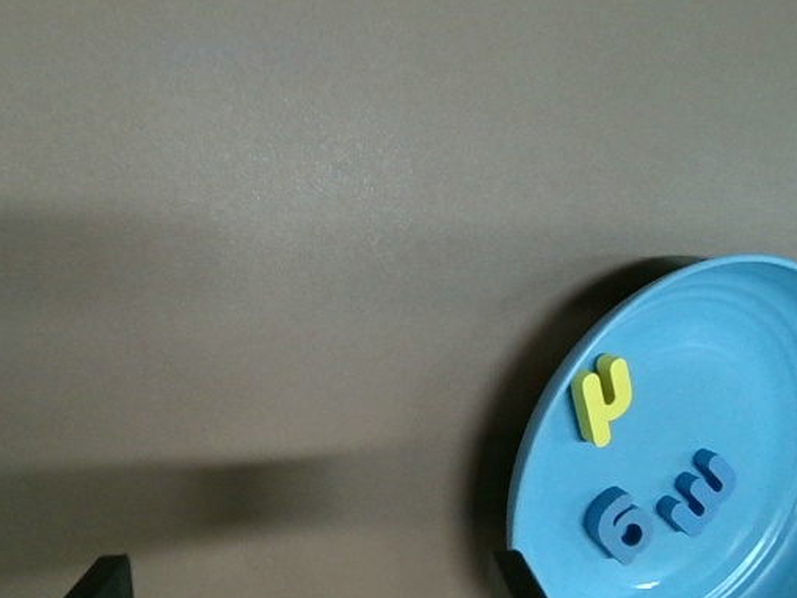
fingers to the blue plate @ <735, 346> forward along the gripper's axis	4.4 inches
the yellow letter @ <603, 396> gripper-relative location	Right: 4.5 inches / up: 1.0 inches / forward: 3.5 inches
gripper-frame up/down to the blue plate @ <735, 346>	Up: 1.7 inches
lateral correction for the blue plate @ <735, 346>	Right
